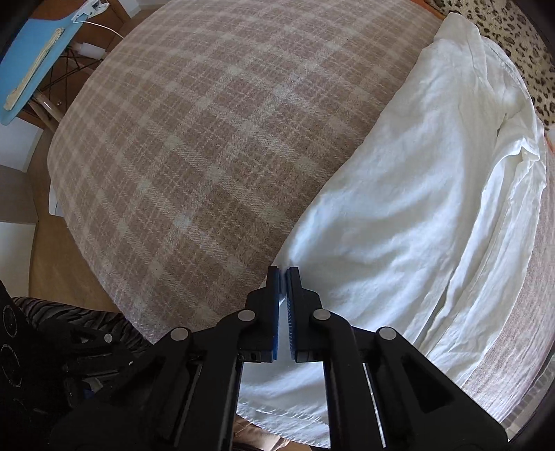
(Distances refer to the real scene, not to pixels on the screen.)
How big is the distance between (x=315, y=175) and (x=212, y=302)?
0.105m

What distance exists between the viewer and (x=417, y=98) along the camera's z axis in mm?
118

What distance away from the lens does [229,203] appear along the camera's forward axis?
0.133 metres

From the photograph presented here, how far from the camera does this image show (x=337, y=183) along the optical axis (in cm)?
11.9

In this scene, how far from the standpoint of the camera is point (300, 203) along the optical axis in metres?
0.128

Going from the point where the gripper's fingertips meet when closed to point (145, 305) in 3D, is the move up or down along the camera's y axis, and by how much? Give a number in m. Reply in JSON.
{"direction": "down", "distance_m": 0.030}

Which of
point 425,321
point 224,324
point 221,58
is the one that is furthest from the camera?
point 221,58

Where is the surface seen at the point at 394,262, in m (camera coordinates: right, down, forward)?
(0.068, 0.025, 0.112)

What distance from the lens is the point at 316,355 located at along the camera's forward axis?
64 millimetres

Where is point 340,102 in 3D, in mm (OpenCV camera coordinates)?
(43, -83, 131)

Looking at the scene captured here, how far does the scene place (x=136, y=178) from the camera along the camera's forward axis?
14.2 centimetres

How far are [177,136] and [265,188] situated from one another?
0.270 feet

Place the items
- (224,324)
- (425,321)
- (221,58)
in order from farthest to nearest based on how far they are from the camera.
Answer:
(221,58)
(425,321)
(224,324)

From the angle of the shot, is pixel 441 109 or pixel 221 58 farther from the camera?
pixel 221 58

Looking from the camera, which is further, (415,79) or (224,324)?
(415,79)

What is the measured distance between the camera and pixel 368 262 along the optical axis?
11.3 centimetres

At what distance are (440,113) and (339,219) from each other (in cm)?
12.2

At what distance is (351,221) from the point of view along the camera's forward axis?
0.118m

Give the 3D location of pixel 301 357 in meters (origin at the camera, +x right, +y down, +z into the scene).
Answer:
(0.008, 0.048, 0.064)

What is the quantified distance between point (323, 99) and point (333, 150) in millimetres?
41

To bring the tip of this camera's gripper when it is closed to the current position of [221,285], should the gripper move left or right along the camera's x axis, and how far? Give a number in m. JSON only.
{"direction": "left", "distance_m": 0.038}

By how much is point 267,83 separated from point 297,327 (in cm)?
15.6

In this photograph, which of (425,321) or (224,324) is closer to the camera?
(224,324)

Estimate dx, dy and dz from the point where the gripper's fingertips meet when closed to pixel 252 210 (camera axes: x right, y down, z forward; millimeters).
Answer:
(-17, -42, 2)

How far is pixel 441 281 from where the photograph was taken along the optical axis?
0.113 metres

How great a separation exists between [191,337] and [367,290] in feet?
0.314

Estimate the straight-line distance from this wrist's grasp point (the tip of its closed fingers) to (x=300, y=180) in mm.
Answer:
62
